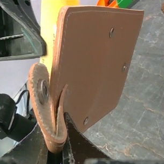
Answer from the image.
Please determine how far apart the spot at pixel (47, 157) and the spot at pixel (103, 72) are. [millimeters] 112 mm
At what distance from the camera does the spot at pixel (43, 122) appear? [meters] 0.097 m
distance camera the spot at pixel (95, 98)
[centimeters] 18.5 cm
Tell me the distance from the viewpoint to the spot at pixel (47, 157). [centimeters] 7.9 cm
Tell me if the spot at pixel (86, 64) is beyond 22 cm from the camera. no
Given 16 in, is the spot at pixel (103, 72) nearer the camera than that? yes
